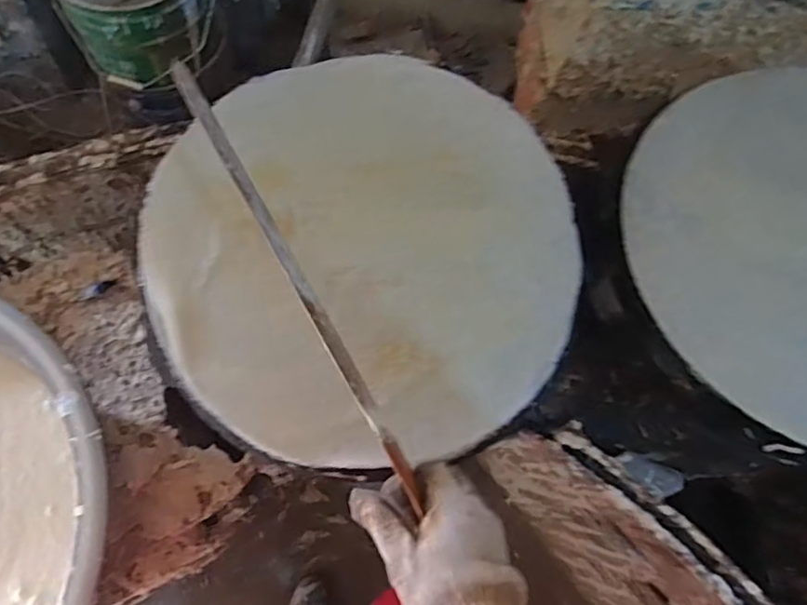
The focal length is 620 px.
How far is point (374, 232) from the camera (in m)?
0.53
